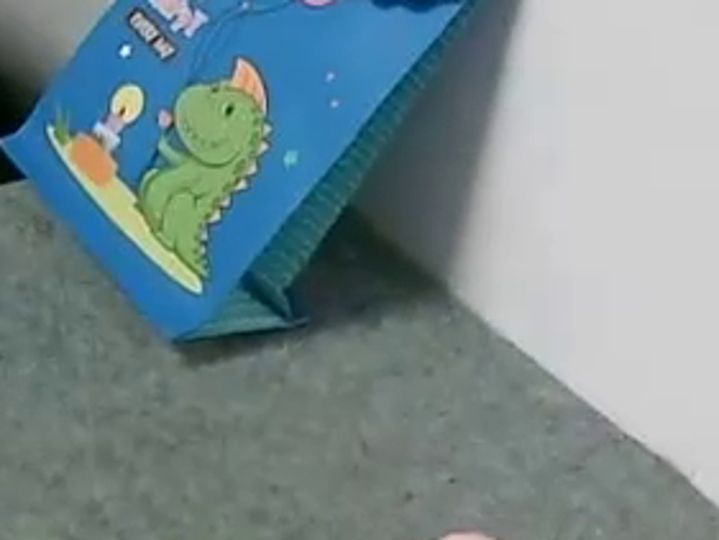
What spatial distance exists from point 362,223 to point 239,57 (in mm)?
139

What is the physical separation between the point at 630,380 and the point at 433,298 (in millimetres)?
135

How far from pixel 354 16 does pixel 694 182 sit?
0.19 m

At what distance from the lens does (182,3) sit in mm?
657

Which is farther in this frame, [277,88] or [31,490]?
[277,88]

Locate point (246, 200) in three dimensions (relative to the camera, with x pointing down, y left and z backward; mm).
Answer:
(-34, 55, -595)

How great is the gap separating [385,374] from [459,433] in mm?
55

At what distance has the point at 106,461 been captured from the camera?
0.54 meters

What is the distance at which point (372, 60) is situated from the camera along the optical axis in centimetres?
57.8

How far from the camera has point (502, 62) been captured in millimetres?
599

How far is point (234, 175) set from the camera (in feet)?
1.98

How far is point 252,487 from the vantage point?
535 mm

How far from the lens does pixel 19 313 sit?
61.6 cm

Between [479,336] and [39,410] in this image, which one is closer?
[39,410]

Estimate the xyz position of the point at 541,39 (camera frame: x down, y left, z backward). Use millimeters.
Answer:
(-114, -89, -574)

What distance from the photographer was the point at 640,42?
20.71 inches

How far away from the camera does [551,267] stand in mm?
607

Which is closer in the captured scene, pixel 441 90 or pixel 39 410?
pixel 39 410

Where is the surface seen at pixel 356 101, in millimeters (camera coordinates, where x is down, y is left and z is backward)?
(-82, 0, -576)

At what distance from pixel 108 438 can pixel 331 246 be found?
0.643 feet

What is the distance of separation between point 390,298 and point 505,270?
0.07 meters
